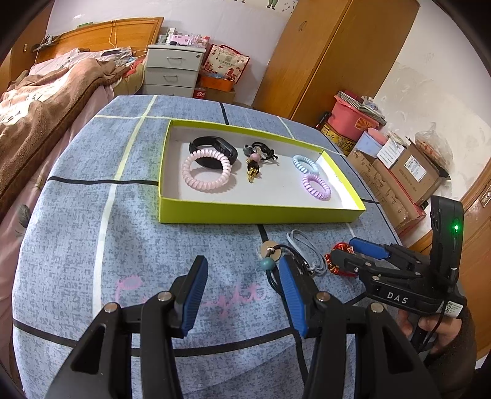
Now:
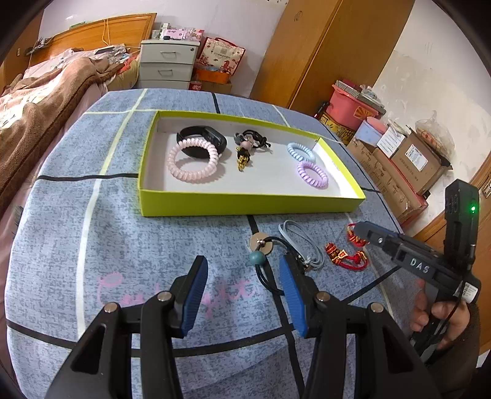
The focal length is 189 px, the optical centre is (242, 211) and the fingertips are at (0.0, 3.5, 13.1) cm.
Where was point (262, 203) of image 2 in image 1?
[271, 213]
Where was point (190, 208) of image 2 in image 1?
[205, 216]
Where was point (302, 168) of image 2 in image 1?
[307, 181]
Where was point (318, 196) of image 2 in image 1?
[321, 208]
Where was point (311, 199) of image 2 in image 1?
[315, 210]
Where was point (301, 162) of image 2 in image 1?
[306, 175]
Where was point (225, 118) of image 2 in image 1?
[234, 129]
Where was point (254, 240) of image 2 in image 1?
[265, 248]
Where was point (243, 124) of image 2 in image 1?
[251, 135]
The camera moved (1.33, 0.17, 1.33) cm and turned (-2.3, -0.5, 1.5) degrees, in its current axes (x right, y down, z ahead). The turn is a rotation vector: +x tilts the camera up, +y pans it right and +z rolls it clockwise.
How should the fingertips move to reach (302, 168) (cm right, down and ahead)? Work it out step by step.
In image 1: (307, 181)
Lens distortion: small
With the camera's turn undone = (307, 181) rotated by (2.3, 0.5, -1.5) degrees = (308, 171)
Parallax in x = 308 − 302 = 6 px, too small to triangulate
Depth ≈ 25.6 cm
Right of the camera ≈ 8.6 cm
Down from the camera ≈ -6.0 cm
Offset = (right, down, depth) − fingertips = (8.6, -6.0, 25.6) − (0.0, 3.5, 13.1) = (8.6, -9.5, 12.5) cm
Would the fingertips close on that exact spot? no
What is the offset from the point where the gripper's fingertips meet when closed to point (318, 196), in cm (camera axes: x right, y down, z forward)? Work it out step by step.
In image 1: (321, 208)
Lens distortion: small
With the camera's turn undone = (321, 208) rotated by (2.3, 0.5, -1.5) degrees = (323, 198)
Parallax in x = 323 − 318 = 5 px, too small to triangulate
Depth ≈ 18.7 cm
Right of the camera ≈ 7.9 cm
Down from the camera ≈ -1.5 cm
Offset = (right, down, depth) − fingertips = (7.9, -1.5, 18.7) − (0.0, 3.5, 13.1) = (7.9, -5.0, 5.6) cm
Would the fingertips close on that exact spot? no
